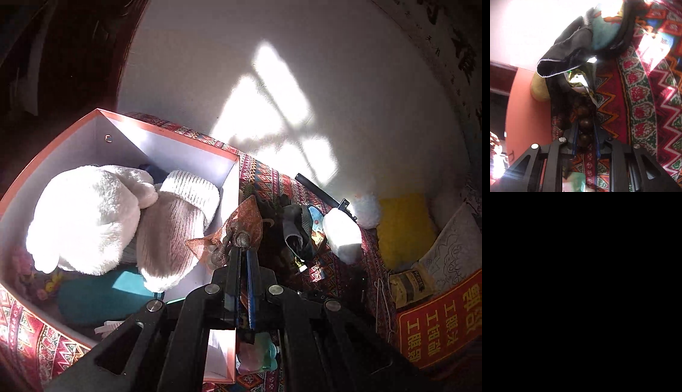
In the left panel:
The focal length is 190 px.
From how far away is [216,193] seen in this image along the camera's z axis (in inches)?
13.54

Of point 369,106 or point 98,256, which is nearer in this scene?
point 98,256

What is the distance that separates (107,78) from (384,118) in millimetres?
1217

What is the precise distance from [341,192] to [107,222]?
90.3cm

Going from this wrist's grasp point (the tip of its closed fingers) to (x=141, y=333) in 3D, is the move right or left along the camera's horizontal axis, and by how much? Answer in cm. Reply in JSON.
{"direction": "left", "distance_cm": 3.6}

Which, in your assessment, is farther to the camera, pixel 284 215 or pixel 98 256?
pixel 284 215

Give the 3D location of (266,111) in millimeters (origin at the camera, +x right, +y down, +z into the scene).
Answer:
(93, -335, 619)

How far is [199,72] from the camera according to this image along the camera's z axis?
53.7 cm

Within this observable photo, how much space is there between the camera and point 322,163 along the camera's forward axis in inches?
28.47

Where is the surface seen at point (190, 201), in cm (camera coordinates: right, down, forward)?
(-8.1, -0.3, 28.7)

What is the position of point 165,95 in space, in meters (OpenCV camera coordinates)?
(-0.301, -0.426, 0.600)

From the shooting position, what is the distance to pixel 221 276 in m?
0.097

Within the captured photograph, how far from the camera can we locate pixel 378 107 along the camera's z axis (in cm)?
51.2

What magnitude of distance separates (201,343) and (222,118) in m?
0.712

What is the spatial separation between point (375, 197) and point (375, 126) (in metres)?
0.349

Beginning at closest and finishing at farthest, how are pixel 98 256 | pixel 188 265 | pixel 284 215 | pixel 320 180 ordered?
pixel 98 256
pixel 188 265
pixel 284 215
pixel 320 180

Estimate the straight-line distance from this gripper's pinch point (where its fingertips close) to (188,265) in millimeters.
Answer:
103

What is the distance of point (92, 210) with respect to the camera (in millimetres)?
131

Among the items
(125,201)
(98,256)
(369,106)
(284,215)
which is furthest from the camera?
(369,106)

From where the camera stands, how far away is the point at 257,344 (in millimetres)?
235

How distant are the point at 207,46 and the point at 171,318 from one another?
0.724 meters

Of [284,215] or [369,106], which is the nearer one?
[284,215]

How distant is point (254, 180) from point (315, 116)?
357 mm

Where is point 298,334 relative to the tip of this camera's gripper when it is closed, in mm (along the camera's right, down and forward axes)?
(19, 10, -81)

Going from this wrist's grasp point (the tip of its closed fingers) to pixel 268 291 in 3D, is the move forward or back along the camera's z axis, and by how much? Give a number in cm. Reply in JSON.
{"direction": "back", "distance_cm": 5.3}

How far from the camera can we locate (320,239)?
1.512ft

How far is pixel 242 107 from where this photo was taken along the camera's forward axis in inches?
24.34
